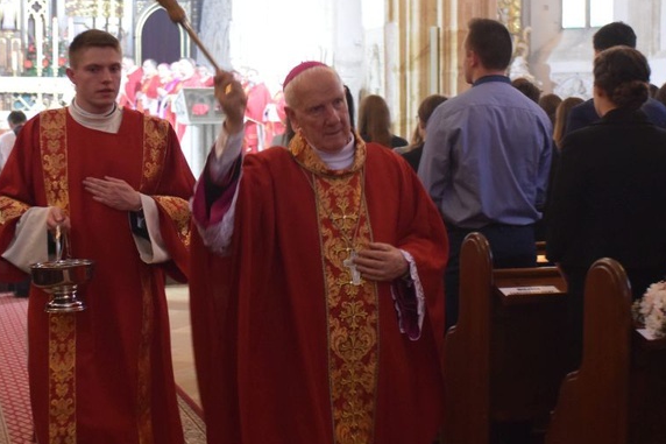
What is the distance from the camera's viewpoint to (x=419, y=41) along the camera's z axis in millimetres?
10197

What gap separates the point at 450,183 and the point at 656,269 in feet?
3.02

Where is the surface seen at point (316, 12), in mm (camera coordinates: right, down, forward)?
(-251, -3116, 17036)

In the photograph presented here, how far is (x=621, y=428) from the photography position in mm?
3212

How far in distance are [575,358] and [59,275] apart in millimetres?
1793

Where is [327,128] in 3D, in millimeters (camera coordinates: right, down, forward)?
(-15, -265, 3263)

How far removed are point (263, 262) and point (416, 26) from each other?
722cm

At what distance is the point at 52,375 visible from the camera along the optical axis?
3.69 m

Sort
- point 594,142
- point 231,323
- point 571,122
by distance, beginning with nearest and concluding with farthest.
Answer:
point 231,323, point 594,142, point 571,122

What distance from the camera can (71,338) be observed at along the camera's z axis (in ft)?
12.2

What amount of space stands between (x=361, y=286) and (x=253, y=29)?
16945 millimetres

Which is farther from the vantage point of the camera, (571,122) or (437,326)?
(571,122)

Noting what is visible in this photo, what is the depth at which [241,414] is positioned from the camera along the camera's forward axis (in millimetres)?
3188

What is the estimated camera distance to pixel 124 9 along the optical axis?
24.3 metres

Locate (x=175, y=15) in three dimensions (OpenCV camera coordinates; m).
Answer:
(-0.41, -0.53, 2.97)

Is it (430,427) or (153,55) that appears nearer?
(430,427)

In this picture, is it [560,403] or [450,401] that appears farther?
[450,401]

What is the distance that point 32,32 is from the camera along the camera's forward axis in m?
23.5

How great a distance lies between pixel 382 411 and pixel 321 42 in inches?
551

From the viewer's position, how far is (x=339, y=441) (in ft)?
10.8

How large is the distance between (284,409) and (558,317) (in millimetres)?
1316

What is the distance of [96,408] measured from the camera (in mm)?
3693

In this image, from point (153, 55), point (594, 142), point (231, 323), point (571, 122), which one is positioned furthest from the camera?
point (153, 55)
